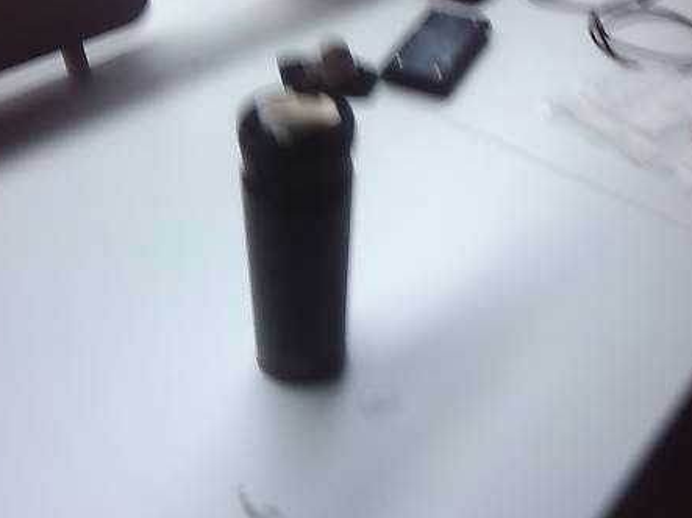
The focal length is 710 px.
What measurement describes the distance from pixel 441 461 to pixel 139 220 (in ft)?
1.08

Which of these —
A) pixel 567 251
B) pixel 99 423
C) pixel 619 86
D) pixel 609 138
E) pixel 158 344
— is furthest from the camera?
pixel 619 86

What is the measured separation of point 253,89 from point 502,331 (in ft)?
1.33

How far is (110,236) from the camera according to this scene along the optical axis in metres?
0.60

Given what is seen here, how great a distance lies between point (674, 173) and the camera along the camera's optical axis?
68.9cm

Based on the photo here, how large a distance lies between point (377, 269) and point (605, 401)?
20.1cm

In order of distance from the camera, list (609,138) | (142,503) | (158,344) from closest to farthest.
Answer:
(142,503) < (158,344) < (609,138)

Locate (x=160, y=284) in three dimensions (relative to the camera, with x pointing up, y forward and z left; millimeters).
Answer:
(-20, 558, 145)

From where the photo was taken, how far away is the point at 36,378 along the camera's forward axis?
49.0cm

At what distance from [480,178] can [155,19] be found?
0.48 meters

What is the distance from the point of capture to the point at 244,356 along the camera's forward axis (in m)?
0.51

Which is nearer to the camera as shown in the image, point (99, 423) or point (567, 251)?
point (99, 423)

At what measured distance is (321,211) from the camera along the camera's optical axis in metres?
0.38

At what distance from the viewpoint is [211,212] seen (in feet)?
2.05

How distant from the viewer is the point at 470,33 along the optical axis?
0.84 meters

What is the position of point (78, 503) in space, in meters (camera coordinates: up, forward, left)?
(-0.145, 0.425, 0.158)

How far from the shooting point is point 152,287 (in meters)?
0.56

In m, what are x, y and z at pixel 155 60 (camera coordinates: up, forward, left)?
(0.226, 0.817, 0.216)

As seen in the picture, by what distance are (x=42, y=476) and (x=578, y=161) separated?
1.778 ft

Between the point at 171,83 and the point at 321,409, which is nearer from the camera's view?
the point at 321,409

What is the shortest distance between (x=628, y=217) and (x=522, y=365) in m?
0.21

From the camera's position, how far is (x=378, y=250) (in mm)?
594

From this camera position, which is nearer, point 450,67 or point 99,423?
point 99,423
